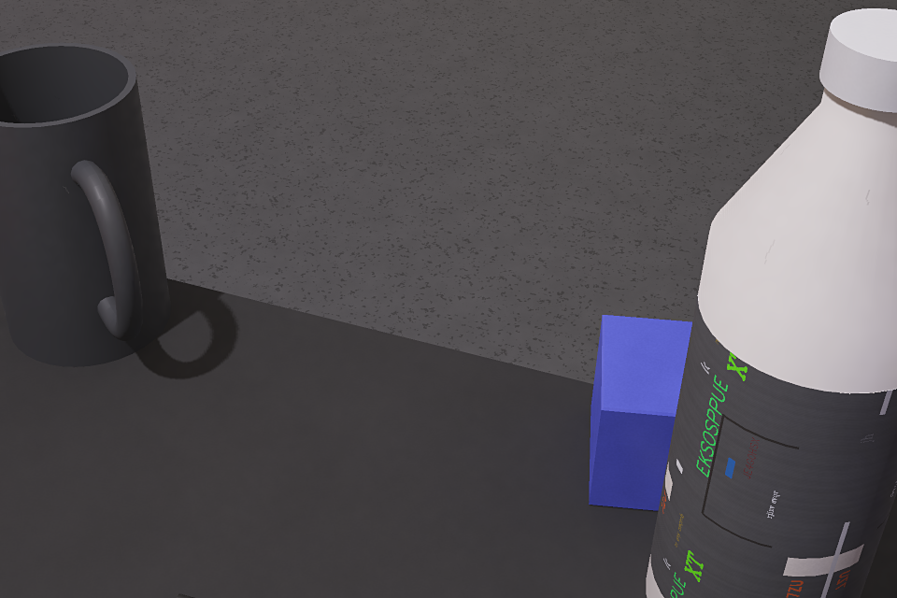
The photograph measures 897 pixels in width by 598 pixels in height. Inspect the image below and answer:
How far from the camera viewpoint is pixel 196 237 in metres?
1.843

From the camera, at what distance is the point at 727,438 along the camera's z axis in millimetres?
346

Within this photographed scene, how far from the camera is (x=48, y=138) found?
0.446 metres

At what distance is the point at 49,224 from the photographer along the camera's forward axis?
468mm

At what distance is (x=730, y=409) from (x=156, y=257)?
0.270 metres

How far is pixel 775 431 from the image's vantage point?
333 millimetres

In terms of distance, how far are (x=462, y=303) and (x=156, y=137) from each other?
2.237 feet

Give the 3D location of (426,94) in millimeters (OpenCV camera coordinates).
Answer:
(-40, -370, 2215)

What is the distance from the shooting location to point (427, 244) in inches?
72.49

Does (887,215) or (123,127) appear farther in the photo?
(123,127)

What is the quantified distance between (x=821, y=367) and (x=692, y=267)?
151.7cm

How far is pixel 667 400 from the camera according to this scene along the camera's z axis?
430 millimetres

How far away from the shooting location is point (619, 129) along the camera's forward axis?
2.129 m

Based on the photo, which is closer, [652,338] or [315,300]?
[652,338]

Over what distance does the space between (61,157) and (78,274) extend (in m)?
0.053

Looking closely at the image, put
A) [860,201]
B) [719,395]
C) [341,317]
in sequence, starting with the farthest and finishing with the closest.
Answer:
[341,317] > [719,395] > [860,201]

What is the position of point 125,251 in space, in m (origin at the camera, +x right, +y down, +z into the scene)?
(-0.118, -0.017, 0.447)

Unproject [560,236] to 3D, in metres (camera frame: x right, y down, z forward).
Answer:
(0.171, -0.095, 1.864)

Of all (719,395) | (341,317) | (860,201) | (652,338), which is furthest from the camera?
(341,317)

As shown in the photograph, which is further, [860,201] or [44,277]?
[44,277]

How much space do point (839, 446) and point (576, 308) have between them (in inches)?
54.91

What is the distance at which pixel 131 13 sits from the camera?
2461mm

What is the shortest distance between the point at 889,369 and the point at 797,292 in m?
0.033
